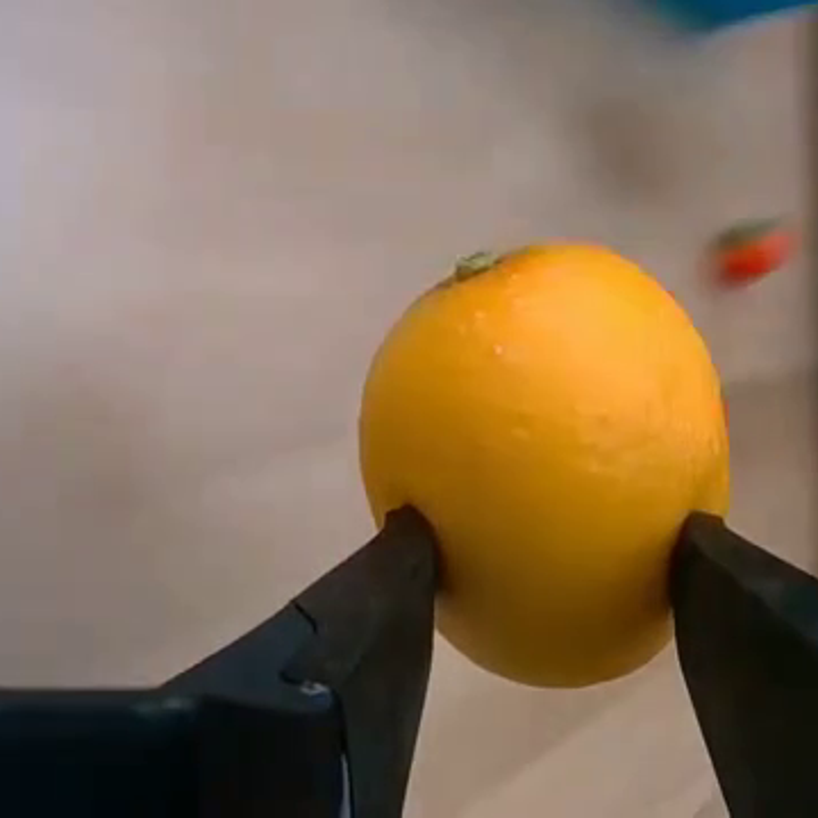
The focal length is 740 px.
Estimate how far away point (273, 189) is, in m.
0.205
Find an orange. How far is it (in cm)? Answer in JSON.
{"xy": [544, 435], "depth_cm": 8.7}
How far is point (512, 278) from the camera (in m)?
0.094
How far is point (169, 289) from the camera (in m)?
0.186
